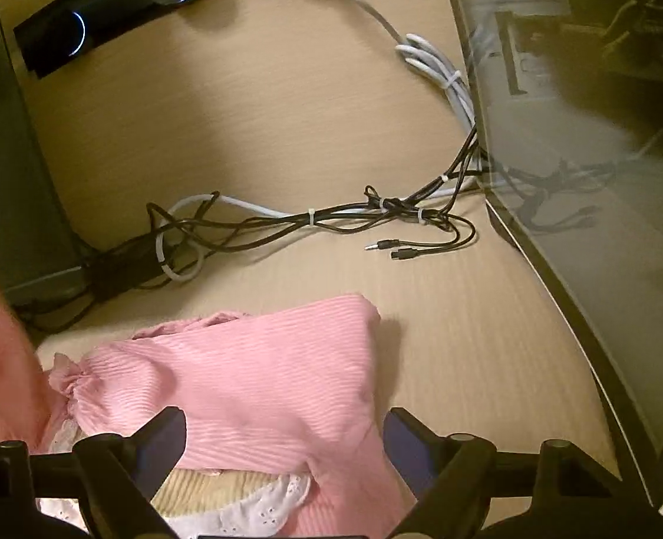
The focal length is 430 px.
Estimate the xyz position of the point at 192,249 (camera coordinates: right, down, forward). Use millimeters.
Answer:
(-178, -27, 548)

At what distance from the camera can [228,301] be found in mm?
447

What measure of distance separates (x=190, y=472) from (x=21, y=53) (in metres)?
0.581

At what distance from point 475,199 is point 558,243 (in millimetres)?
219

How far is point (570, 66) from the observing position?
22.0 centimetres

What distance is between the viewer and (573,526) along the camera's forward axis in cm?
5.5

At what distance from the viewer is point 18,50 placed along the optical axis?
43.9 cm

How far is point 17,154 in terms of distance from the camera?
0.306 metres

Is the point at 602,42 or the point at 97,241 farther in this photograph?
the point at 97,241

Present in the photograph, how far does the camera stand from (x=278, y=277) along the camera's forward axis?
46.5 centimetres

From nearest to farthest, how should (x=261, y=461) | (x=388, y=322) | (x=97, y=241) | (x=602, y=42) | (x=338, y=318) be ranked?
(x=602, y=42), (x=261, y=461), (x=338, y=318), (x=388, y=322), (x=97, y=241)

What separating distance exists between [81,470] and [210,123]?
498 mm

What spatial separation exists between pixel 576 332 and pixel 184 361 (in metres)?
0.277

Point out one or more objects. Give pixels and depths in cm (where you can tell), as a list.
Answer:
- light wooden desk (267, 107): 49.6 cm
- pink ribbed garment (255, 372)
- glass-sided computer case (603, 137)

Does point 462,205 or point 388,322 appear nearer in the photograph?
point 388,322

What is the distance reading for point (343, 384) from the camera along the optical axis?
0.886 ft

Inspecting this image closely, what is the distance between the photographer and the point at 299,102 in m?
0.493

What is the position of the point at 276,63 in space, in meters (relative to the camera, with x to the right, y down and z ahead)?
(-0.057, -0.240, 0.471)
